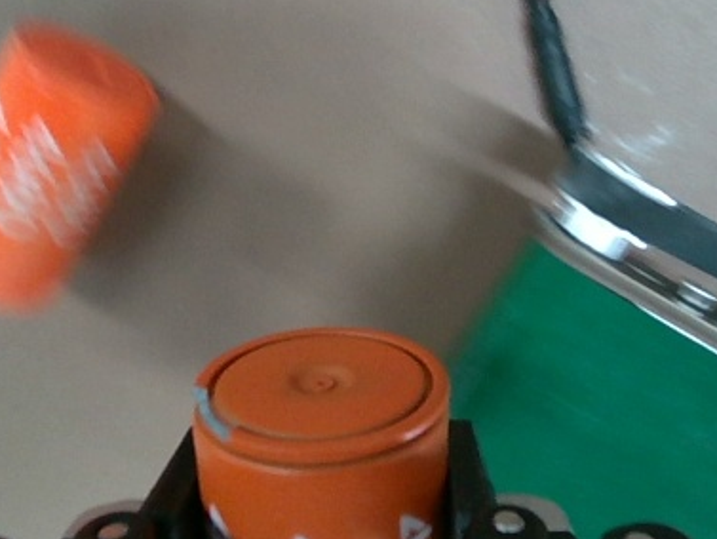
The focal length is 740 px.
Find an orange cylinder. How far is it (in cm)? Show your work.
Location: (320, 427)
Edge pixels: (200, 479), (444, 479)
Apparent span = 444 - 200 = 244 px
Real span: about 4.1 cm
Depth = focal length * real span / apparent span = 740 * 4.1 / 244 = 12.4 cm
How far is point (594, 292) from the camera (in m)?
0.18
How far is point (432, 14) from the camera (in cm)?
23.6
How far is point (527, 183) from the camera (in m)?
0.25
